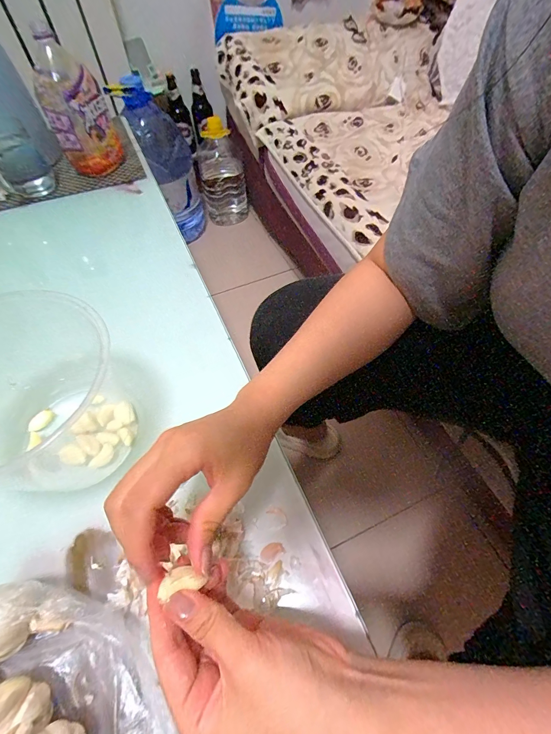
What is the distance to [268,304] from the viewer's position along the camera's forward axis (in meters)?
0.441

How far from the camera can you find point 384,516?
2.384 ft

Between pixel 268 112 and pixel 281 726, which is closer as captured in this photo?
pixel 281 726

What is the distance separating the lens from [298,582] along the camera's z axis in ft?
0.900

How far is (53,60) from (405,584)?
42.24 inches

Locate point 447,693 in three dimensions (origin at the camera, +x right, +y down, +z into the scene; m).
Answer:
(0.091, 0.173, 0.174)

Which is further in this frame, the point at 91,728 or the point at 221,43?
the point at 221,43

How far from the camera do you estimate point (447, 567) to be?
2.178 feet

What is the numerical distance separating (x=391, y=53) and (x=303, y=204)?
0.683m

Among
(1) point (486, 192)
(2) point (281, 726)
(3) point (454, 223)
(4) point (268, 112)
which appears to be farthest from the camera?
(4) point (268, 112)

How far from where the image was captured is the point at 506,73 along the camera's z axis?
0.184 metres

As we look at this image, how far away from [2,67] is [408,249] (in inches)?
24.69

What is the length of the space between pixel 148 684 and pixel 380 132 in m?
1.131

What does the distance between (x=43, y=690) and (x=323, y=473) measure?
1.971ft

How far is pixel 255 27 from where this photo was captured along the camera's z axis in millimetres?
1019

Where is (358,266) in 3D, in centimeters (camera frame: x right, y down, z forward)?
(9.0, -10.9, 35.7)

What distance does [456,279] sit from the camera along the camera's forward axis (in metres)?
0.293

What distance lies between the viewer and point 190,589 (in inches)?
7.27

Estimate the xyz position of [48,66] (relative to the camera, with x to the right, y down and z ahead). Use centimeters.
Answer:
(-34.7, -45.9, 50.2)

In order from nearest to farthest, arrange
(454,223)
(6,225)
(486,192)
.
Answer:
(486,192) < (454,223) < (6,225)

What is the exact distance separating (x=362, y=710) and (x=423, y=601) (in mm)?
604

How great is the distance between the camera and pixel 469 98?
0.210 meters
